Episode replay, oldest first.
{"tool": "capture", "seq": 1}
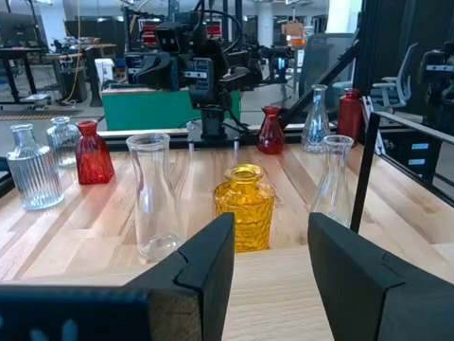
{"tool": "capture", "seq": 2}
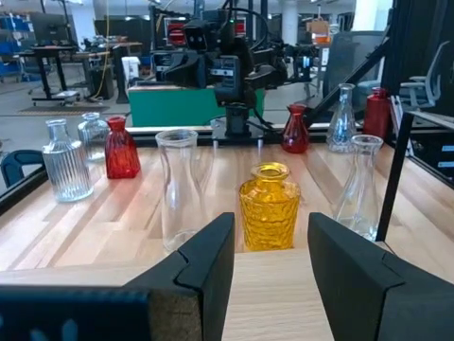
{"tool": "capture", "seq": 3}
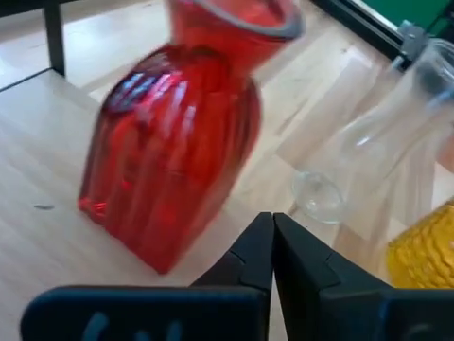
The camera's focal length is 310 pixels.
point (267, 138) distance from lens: 11.2 inches
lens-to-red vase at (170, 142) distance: 4.4 inches
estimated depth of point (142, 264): 5.5 inches
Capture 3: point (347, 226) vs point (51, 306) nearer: point (51, 306)
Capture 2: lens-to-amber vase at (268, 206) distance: 13.4 inches
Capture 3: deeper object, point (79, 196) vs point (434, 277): point (434, 277)
